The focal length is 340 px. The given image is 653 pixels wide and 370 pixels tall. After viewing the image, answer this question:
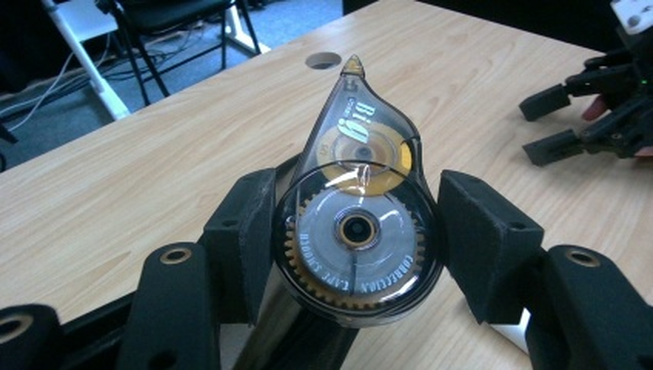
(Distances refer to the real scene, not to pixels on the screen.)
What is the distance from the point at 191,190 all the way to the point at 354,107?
9.30 inches

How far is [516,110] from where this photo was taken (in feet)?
1.178

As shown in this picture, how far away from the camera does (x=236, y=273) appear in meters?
0.074

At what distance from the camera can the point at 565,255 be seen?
0.069 meters

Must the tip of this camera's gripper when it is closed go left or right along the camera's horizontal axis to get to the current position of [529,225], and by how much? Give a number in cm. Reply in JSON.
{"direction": "right", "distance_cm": 3.5}

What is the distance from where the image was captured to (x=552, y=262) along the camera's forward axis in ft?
0.222

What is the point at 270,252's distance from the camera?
9.5 centimetres

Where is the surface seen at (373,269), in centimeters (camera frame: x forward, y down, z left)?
(8.9, 2.2, -1.2)

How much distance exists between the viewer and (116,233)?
0.934 ft

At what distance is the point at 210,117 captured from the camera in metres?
0.387

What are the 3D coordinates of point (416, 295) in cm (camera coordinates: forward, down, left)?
(8.8, 2.9, -2.4)

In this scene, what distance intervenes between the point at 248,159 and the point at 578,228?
29.0 cm

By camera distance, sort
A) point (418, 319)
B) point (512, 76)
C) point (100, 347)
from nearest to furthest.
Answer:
point (100, 347) < point (418, 319) < point (512, 76)

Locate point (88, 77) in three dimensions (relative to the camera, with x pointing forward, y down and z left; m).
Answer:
(1.691, -0.548, 1.215)

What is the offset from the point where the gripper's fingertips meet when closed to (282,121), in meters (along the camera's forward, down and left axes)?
(0.260, -0.079, 0.059)

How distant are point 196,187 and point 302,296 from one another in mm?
255

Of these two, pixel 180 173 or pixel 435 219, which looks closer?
pixel 435 219

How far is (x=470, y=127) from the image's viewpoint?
34.5 cm

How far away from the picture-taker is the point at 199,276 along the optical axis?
0.063 metres

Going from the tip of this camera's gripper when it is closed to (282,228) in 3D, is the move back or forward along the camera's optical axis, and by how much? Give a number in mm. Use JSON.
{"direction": "back", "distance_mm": 18}

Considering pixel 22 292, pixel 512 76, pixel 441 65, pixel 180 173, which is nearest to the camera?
pixel 22 292

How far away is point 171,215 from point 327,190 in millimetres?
241

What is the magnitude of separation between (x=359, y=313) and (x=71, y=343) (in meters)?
0.061

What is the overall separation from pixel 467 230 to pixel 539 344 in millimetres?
29

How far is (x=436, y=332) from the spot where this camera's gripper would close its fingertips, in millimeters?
147
